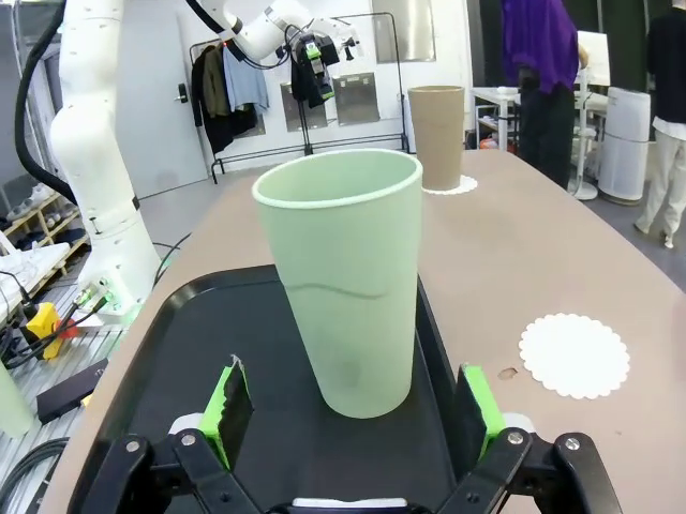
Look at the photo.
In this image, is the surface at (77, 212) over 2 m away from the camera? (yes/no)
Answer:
yes
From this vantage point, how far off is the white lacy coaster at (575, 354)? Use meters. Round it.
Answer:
around 0.26 m
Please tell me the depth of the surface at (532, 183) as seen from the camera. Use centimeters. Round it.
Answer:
around 57 cm
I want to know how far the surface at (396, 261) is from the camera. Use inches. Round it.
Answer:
around 7 in
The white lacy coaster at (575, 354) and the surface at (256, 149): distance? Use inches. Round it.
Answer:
around 157 in
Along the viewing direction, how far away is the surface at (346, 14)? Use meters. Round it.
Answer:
around 3.17 m
